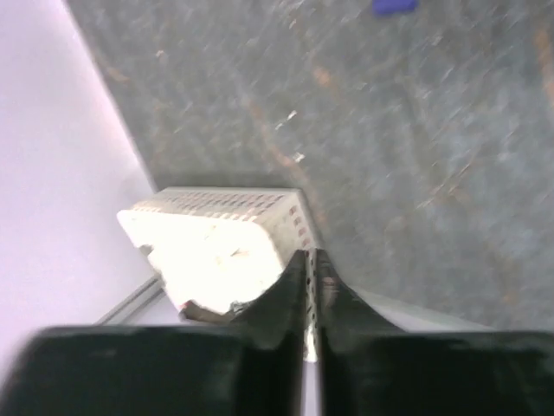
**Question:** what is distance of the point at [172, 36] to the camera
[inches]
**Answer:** 16 in

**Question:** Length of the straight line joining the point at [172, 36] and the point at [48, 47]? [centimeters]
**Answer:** 22 cm

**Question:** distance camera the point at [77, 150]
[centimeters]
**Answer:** 57 cm

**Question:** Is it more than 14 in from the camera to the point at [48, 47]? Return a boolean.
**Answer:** True

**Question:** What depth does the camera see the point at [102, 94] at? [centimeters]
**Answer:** 57 cm

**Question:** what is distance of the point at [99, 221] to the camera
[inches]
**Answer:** 24 in

